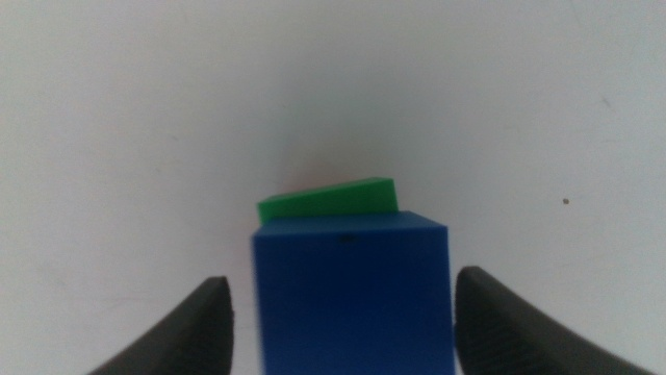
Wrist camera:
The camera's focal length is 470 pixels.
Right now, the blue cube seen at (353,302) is 0.7 cm from the gripper tips.
